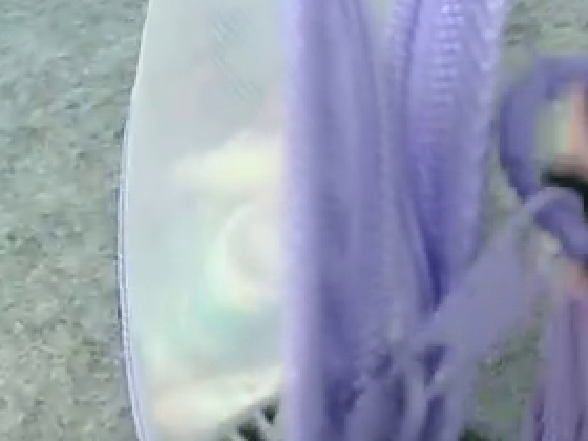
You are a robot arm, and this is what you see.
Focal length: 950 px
Camera distance of the surface at x=463, y=137? In centimetres, please. No need to be exact. Spell it out.
Answer: nine centimetres
depth of the surface at x=34, y=116
In centimetres, please. No need to be exact. Spell it out.
Answer: thirty-five centimetres
Please report the distance between the lens and the surface at x=106, y=148. In centimetres, please. No need to be exact. Spell it out.
Answer: thirty-four centimetres
